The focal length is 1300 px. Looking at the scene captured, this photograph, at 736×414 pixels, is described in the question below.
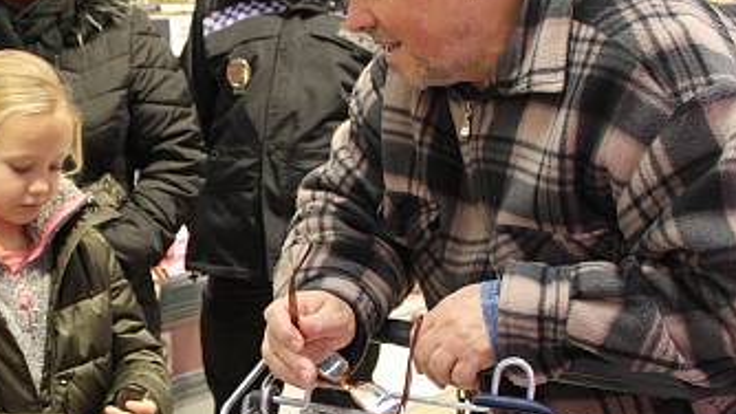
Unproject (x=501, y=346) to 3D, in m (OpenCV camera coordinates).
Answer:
(0.14, 0.15, 1.36)

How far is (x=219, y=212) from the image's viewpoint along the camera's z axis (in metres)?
2.85

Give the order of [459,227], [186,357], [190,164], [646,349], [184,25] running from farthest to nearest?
1. [184,25]
2. [186,357]
3. [190,164]
4. [459,227]
5. [646,349]

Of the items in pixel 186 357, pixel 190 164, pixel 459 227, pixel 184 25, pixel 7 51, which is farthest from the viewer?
pixel 184 25

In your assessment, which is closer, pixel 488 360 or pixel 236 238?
pixel 488 360

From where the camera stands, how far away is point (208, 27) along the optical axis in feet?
9.60

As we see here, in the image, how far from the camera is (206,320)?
3.04 m

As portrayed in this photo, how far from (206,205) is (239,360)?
368mm

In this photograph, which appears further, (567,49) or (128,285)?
(128,285)

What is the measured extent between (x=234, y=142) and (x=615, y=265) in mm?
1538

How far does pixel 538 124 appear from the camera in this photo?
57.8 inches

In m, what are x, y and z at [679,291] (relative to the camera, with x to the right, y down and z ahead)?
(0.31, 0.09, 1.35)

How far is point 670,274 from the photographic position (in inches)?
53.6

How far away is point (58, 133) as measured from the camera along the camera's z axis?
2.12 meters

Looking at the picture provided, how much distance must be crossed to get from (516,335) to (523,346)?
1 centimetres

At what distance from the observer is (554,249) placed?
1504 mm

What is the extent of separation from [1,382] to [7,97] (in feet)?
1.54

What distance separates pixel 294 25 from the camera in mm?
2827

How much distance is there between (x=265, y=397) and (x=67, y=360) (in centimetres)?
76

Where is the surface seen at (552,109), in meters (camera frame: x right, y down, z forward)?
(0.20, -0.11, 1.46)

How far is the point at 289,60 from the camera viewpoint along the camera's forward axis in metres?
2.79

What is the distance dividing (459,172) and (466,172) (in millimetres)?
27

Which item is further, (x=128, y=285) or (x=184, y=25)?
(x=184, y=25)
